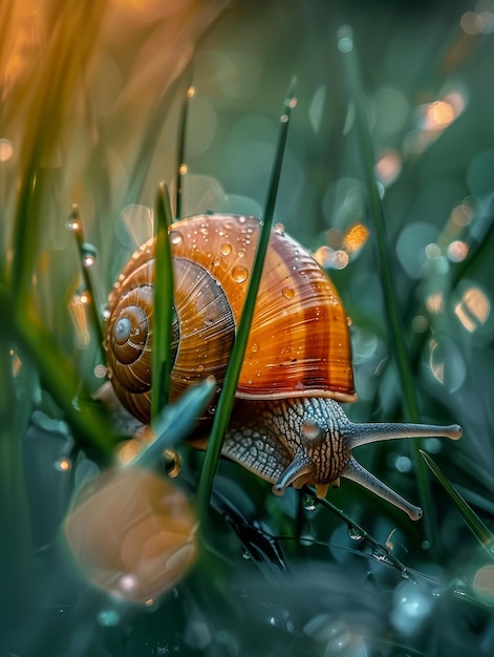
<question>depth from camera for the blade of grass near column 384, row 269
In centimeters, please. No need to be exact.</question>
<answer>12</answer>
